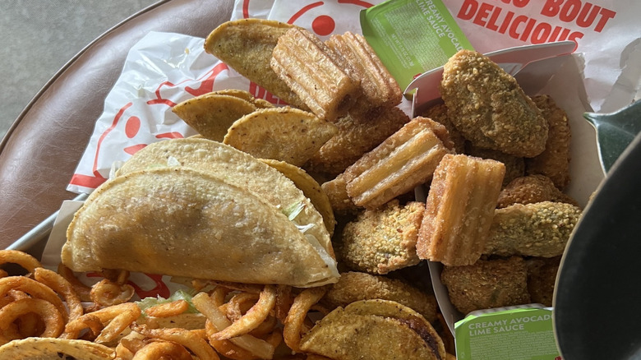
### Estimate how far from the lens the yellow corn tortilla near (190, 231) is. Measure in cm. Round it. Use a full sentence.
The estimated depth of the yellow corn tortilla near (190, 231) from the camera is 39 cm.

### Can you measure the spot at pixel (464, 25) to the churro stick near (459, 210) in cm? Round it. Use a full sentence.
The spot at pixel (464, 25) and the churro stick near (459, 210) are 14 cm apart.

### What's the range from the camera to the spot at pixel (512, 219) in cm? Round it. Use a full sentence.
The scene depth at the spot at pixel (512, 219) is 36 cm.

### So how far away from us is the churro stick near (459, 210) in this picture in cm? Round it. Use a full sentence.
The scene depth at the churro stick near (459, 210) is 36 cm.

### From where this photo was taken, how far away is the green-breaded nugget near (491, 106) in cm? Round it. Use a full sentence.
From the look of it, the green-breaded nugget near (491, 106) is 39 cm from the camera.

